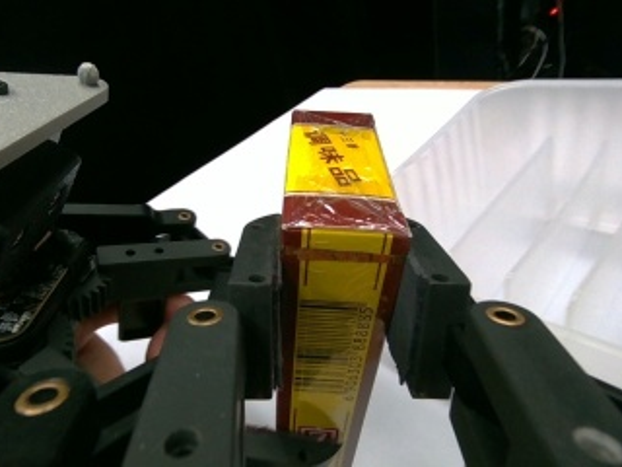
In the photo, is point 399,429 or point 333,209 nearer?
point 333,209

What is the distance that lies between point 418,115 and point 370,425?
1.197 ft

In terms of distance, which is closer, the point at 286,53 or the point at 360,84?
the point at 360,84

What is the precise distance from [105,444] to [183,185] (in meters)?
0.46

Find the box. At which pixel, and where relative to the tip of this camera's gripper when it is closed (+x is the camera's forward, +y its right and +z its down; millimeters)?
(337, 283), offset (-24, 2, 4)

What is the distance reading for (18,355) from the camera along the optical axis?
0.11 meters

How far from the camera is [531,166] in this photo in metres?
0.24

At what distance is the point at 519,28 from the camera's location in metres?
1.74

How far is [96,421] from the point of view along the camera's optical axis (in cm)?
6.1

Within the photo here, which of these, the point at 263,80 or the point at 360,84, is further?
the point at 263,80

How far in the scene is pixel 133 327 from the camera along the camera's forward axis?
165 mm

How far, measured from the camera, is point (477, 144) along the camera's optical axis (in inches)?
10.53

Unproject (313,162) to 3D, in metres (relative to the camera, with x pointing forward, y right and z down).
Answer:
(0.106, 0.001, -0.018)

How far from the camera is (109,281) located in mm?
144

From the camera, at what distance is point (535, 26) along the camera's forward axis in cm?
174.5

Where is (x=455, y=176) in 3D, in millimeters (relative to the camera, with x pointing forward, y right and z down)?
(255, 86, -34)

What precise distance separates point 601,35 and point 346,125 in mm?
1864

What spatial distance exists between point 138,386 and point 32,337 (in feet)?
0.22
